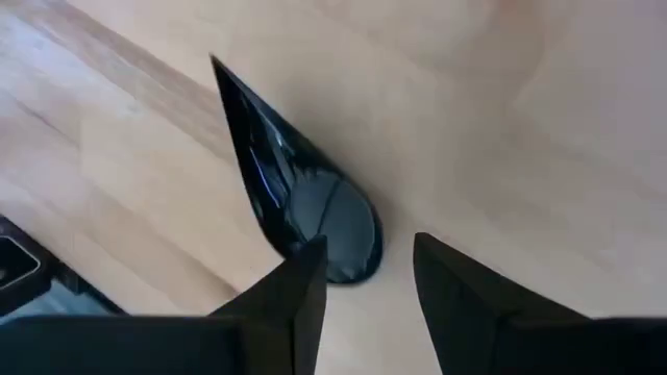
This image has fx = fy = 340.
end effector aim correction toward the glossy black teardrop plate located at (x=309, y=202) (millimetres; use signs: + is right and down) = [-20, -4]
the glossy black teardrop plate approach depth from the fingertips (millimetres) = 28
